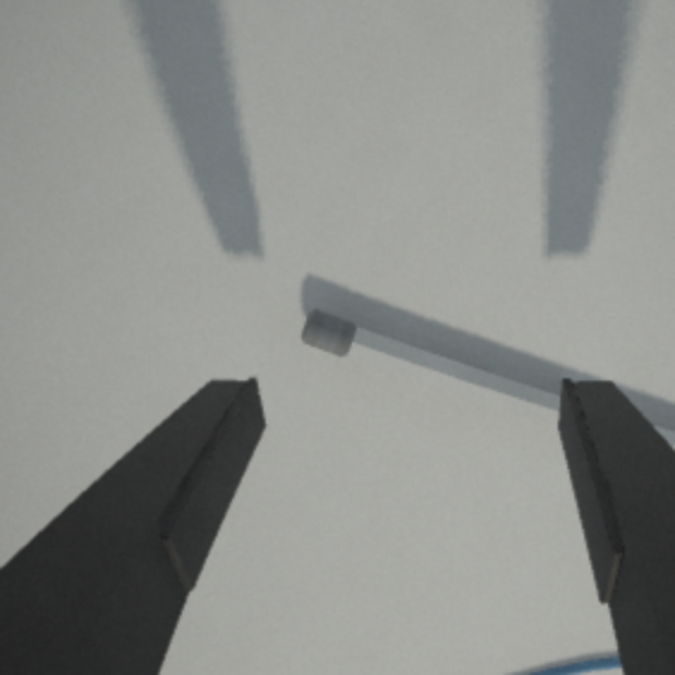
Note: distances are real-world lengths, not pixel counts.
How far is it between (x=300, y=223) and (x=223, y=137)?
2.4cm

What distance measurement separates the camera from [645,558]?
0.057 m

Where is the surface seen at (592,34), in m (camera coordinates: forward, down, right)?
(0.088, -0.055, 0.045)

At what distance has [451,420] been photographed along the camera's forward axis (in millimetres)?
133

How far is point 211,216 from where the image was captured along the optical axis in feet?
0.396

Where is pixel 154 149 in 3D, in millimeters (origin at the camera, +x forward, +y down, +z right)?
(116, -38, -41)

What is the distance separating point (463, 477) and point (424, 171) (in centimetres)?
7.7

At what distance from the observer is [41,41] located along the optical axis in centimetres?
11.0

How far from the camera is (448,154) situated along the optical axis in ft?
0.343

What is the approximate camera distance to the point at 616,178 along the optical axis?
10.0cm

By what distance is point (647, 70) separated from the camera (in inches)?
3.48

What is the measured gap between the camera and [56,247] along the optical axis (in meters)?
0.133
